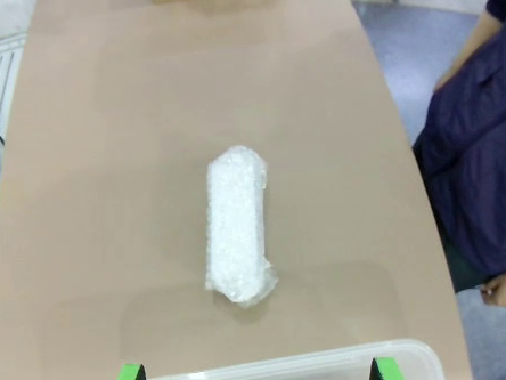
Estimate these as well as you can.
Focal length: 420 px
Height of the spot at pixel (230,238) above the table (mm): 79
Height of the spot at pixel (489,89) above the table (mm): 80
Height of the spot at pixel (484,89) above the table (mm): 69
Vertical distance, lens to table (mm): 480
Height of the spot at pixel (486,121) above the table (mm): 46
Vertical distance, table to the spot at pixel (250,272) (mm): 83
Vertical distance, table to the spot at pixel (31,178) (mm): 0
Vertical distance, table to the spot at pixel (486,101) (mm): 65
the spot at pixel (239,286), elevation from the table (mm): 81
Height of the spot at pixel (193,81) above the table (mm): 0
